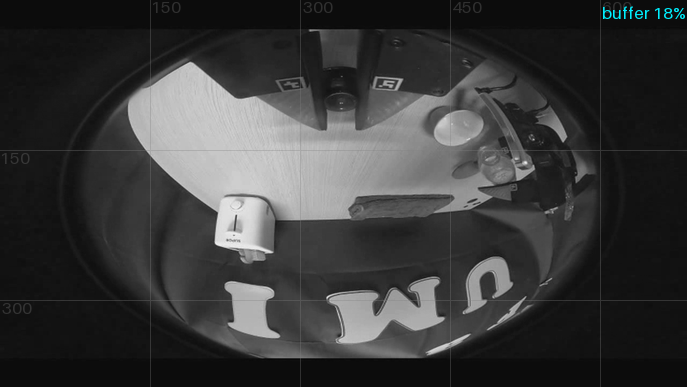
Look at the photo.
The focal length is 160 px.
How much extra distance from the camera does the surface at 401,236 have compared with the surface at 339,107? 41.4 centimetres
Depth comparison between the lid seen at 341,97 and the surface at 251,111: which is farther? The surface at 251,111
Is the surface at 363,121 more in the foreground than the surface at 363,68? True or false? False
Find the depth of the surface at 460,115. 16.0 centimetres
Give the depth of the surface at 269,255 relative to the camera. 44.0 centimetres
